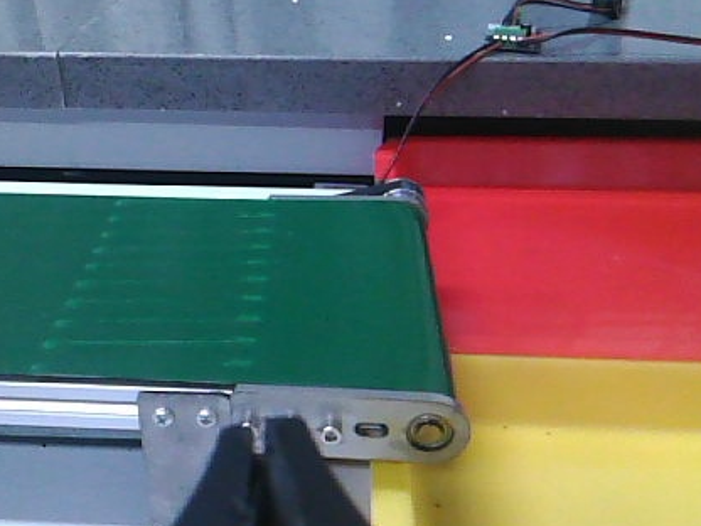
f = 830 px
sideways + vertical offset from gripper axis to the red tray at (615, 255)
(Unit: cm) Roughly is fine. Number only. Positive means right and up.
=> [21, -10]
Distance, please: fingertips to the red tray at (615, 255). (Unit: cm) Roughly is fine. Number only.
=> 43
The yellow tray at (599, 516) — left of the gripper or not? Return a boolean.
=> False
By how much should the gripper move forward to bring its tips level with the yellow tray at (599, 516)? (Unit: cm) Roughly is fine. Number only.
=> 17
